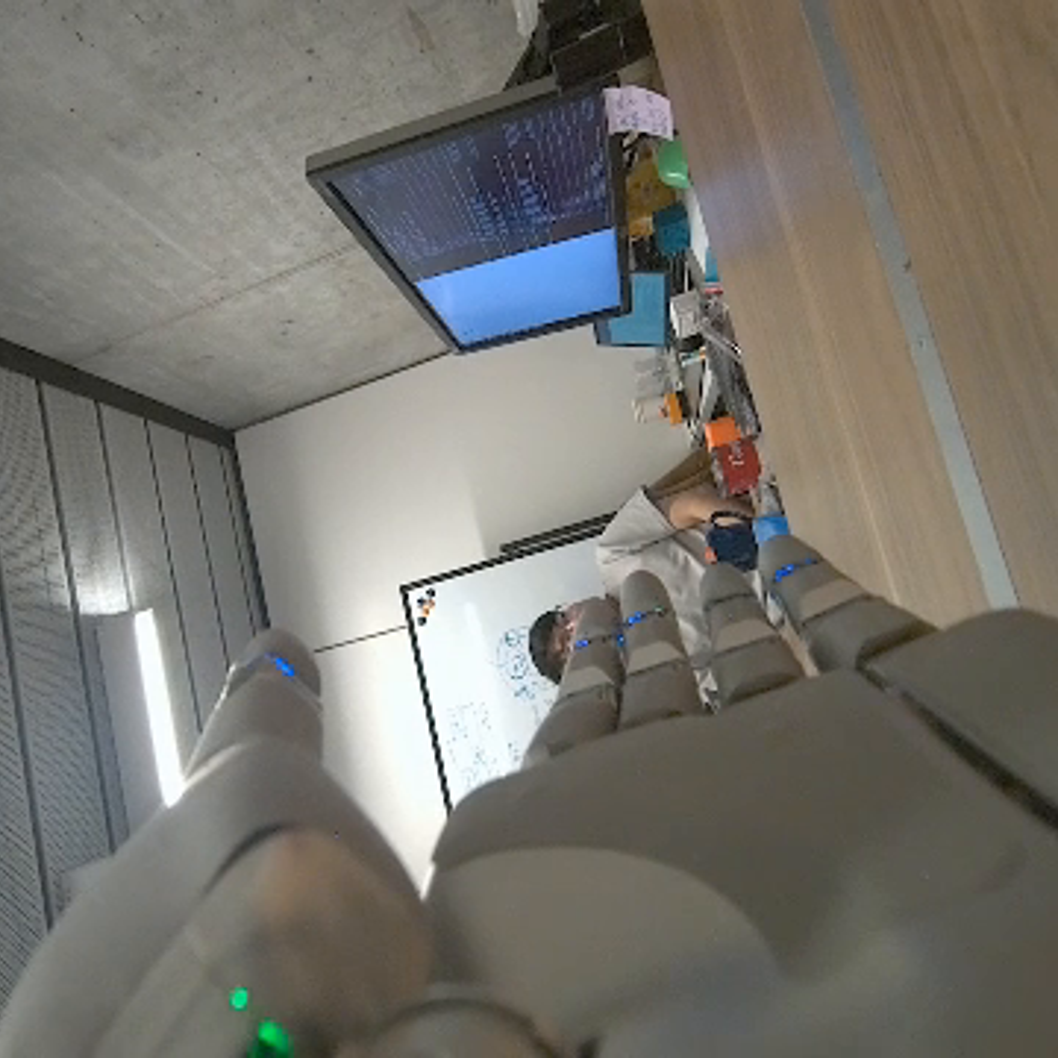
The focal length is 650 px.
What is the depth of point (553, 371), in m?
2.385
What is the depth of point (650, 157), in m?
1.176
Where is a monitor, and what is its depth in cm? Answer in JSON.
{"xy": [498, 213], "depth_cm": 91.1}
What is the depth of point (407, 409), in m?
2.487
